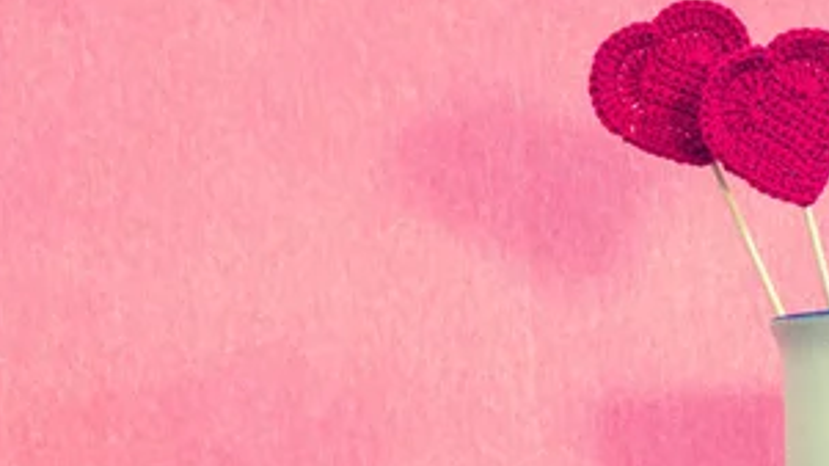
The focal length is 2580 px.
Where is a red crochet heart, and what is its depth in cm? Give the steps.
Position in the image: (783, 111)
Edge pixels: (747, 180), (824, 31)
Size in pixels = √((824 - 747)² + (180 - 31)²) = 168 px
True size ≈ 5.2 cm
Distance = focal length · true size / size in pixels = 2580 · 5.2 / 168 = 79.9 cm
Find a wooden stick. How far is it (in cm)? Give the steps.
Position in the image: (747, 238)
Edge pixels: (711, 161), (783, 315)
Size in pixels = √((783 - 711)² + (315 - 161)²) = 170 px
True size ≈ 5.4 cm
Distance = focal length · true size / size in pixels = 2580 · 5.4 / 170 = 82.0 cm
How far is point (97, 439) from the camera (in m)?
0.90
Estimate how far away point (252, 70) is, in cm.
91.2
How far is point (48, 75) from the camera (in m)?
0.90
